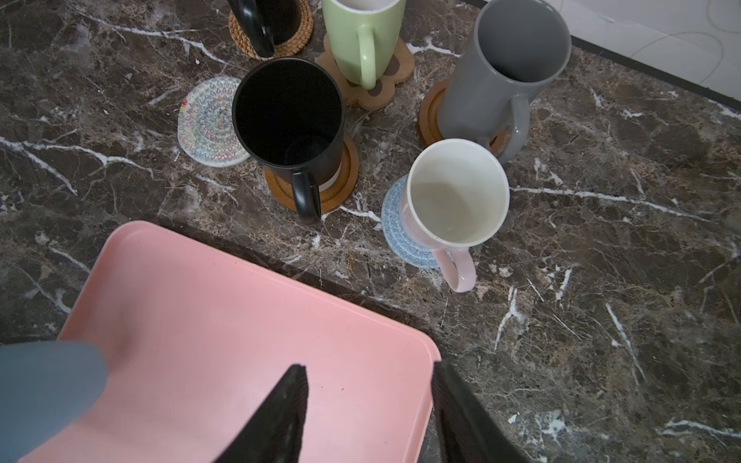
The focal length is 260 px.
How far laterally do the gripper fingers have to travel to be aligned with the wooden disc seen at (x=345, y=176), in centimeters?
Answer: left 2.6 centimeters
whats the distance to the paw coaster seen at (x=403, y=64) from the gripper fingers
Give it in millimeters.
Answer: around 347 millimeters
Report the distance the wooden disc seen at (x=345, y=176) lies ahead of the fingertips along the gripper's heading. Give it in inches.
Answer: around 9.2 inches
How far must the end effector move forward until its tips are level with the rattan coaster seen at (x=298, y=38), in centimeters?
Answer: around 34.0 centimeters
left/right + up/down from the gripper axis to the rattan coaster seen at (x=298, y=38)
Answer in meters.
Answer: left 0.087 meters and up 0.143 meters
